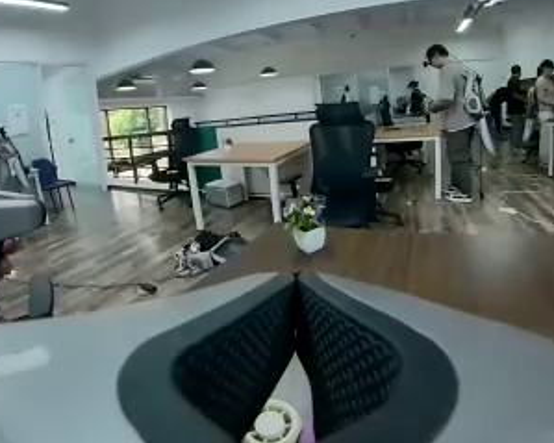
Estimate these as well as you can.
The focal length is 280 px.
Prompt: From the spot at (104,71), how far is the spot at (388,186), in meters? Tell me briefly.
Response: The distance is about 5.02 m.

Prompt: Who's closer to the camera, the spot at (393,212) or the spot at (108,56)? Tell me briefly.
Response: That would be the spot at (393,212).

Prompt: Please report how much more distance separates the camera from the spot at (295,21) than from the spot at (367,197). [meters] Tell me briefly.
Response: I'd say 0.54 m.

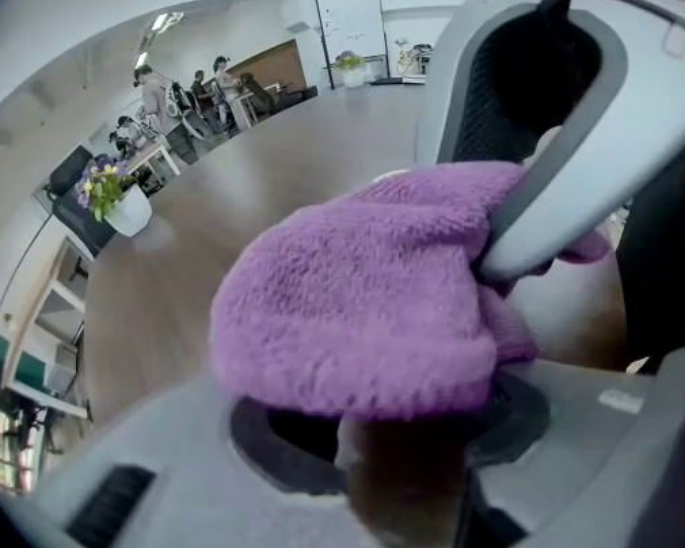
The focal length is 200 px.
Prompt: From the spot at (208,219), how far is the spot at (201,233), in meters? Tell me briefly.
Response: The distance is about 0.03 m.

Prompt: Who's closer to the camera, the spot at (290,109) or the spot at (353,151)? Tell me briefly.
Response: That would be the spot at (353,151).

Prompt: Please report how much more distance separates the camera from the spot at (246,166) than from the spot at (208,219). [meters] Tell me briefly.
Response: I'd say 0.07 m.

